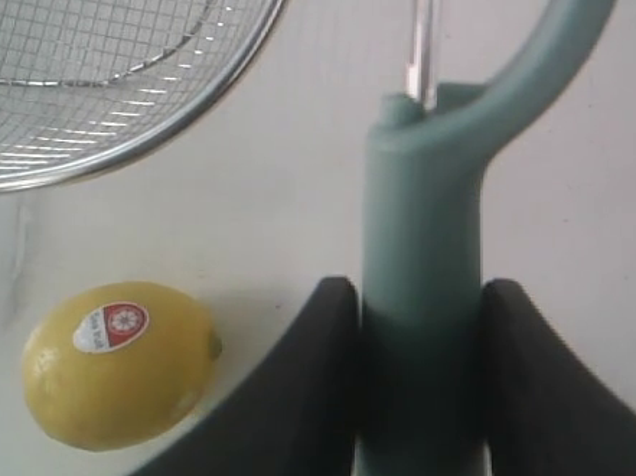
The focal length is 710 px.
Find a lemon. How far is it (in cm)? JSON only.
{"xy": [120, 364], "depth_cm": 22.7}
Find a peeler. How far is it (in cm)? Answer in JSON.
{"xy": [421, 231], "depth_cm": 10.7}
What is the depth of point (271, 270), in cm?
27.9
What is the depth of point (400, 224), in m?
0.108
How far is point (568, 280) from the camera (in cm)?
26.9
